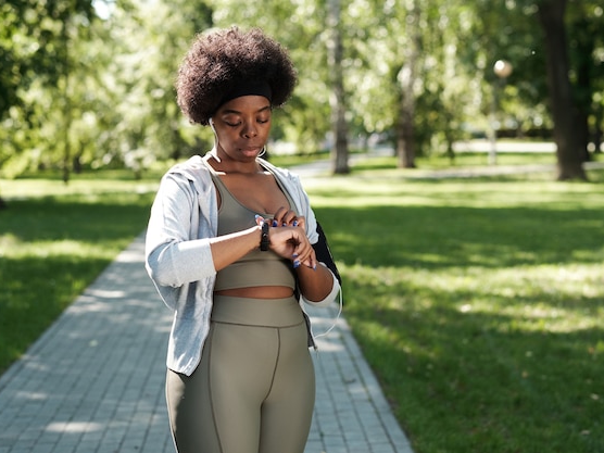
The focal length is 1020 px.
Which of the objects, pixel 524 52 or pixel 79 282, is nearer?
pixel 79 282

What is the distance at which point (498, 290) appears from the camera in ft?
37.1

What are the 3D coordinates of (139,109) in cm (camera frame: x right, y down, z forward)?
(-536, -387, 3369)

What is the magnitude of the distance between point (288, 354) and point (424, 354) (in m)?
5.30

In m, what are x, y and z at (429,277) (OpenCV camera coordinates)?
(1.56, 0.63, 12.48)

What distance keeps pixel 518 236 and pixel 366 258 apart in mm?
3619

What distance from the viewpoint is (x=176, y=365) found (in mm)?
2930

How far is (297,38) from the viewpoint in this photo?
3731 centimetres

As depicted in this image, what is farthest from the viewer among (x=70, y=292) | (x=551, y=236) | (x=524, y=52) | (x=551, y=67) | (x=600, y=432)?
(x=524, y=52)

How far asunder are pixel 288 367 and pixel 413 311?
729cm

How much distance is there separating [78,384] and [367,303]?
409 cm

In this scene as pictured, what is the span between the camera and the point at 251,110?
9.72 ft

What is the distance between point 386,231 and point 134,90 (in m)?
17.9

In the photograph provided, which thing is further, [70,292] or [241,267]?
[70,292]

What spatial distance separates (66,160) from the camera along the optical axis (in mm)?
36085

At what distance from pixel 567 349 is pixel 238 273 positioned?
5.88 meters

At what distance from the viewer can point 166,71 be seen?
108 feet

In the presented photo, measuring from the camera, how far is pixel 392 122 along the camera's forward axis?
43.4 meters

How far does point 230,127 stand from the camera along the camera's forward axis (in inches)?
118

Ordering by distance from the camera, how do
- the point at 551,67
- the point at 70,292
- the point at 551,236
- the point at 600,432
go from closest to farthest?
the point at 600,432
the point at 70,292
the point at 551,236
the point at 551,67

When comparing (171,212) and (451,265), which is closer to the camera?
(171,212)

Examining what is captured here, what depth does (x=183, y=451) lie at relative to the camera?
2.92m

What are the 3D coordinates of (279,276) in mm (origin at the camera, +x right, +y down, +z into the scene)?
(-65, 145, 2967)
